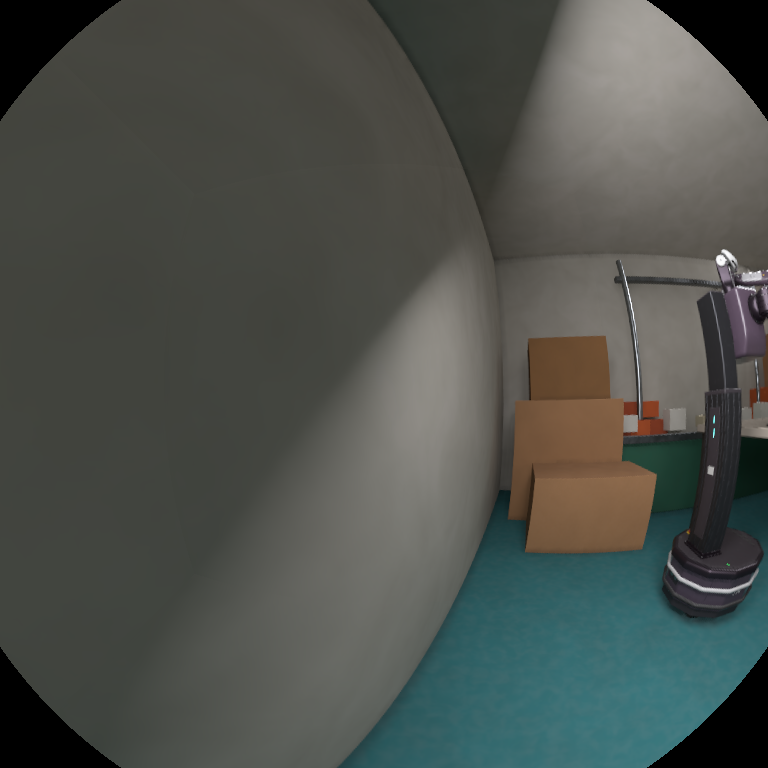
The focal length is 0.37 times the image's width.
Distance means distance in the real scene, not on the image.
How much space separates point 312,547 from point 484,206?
272.4cm

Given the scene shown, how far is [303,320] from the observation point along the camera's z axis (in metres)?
0.27

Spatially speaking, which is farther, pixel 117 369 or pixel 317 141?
pixel 317 141

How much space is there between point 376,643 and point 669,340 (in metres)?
3.67

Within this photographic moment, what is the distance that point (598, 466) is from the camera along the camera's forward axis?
1461mm

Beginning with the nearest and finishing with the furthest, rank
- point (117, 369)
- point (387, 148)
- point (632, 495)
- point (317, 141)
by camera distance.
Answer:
point (117, 369) → point (317, 141) → point (387, 148) → point (632, 495)

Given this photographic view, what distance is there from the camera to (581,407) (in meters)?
1.73

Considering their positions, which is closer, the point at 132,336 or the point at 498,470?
the point at 132,336

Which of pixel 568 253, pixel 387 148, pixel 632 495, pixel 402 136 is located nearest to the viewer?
pixel 387 148

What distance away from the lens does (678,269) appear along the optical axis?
181.4cm

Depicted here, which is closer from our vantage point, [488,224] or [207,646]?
[207,646]

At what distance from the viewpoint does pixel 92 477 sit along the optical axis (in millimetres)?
94

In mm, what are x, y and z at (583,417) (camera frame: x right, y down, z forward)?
(1486, 250, 1715)

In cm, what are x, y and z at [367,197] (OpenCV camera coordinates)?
(-2.7, -30.4, 38.8)

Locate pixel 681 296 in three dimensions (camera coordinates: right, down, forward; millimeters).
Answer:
(3472, -1021, 1817)

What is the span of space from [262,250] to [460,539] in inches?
44.02

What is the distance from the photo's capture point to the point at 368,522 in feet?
1.22

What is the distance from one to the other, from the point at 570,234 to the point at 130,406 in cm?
335.4

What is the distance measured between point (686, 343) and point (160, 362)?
3935 millimetres

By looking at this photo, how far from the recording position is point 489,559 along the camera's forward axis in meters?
1.32

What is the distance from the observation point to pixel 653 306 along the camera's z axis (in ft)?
6.67

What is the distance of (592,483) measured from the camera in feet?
3.96

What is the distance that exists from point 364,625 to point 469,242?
159.3cm
